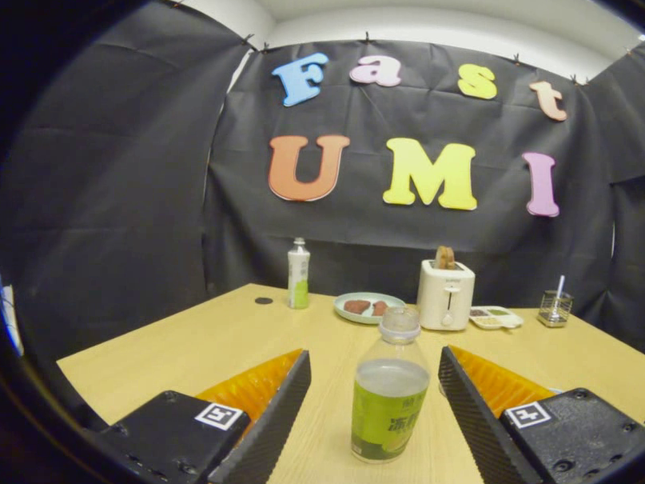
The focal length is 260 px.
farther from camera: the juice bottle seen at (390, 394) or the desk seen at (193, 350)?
the desk
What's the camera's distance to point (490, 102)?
29.8 inches
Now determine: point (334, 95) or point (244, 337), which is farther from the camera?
point (334, 95)
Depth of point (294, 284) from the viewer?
26.6 inches
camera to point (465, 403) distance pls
3.0 inches
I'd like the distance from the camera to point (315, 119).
36.2 inches
